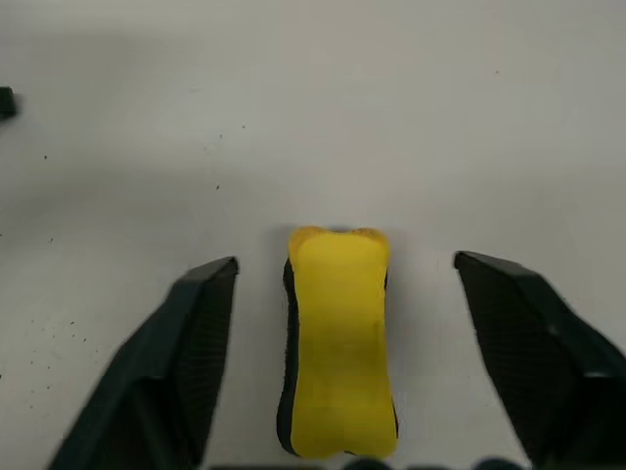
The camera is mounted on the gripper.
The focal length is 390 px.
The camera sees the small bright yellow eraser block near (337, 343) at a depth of 5 inches.
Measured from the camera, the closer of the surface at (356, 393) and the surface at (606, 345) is the surface at (606, 345).
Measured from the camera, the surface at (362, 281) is 5 inches away.
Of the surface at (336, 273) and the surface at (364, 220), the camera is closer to the surface at (336, 273).
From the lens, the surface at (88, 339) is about 5 inches away.
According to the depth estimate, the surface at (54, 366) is 5 inches from the camera.
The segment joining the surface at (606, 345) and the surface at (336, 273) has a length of 3 inches.
